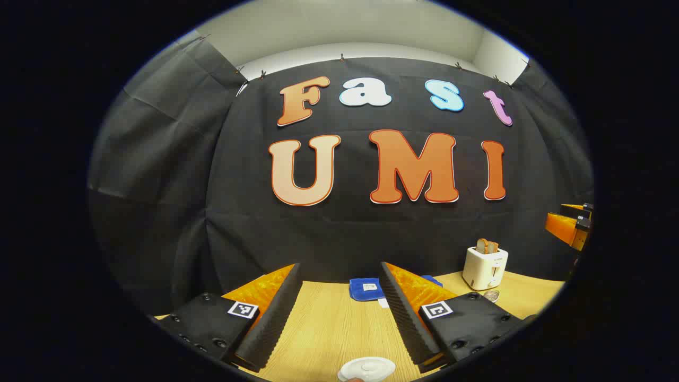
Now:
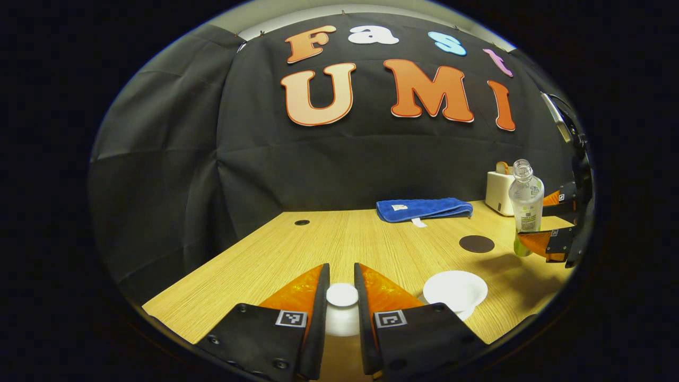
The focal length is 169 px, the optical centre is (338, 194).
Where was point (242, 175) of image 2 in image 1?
[228, 237]
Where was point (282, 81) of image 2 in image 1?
[270, 149]
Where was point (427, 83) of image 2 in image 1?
[412, 160]
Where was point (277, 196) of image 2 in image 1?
[258, 261]
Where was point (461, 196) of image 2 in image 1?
[437, 270]
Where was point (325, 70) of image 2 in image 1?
[311, 142]
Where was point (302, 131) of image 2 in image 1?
[284, 208]
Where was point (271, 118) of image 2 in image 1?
[258, 188]
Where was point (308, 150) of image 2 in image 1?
[288, 226]
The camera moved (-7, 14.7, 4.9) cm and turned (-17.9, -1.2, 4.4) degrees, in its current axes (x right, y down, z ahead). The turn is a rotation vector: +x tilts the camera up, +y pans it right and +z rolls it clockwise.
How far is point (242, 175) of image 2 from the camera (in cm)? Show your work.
In image 1: (228, 237)
Lens distortion: too large to triangulate
Depth ≈ 63.3 cm
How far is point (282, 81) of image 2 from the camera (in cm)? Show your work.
In image 1: (270, 149)
Lens distortion: too large to triangulate
Depth ≈ 54.9 cm
